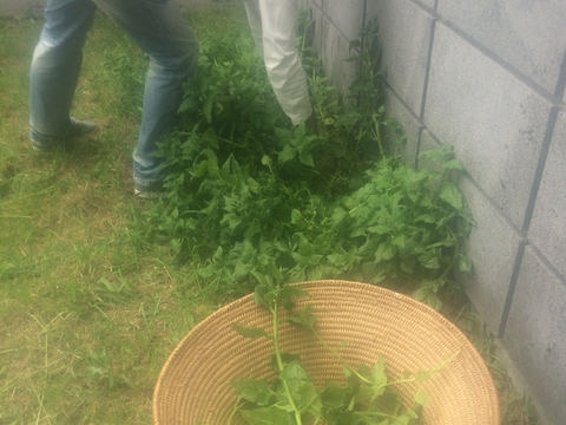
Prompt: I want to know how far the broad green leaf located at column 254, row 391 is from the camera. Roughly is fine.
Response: about 1.3 meters

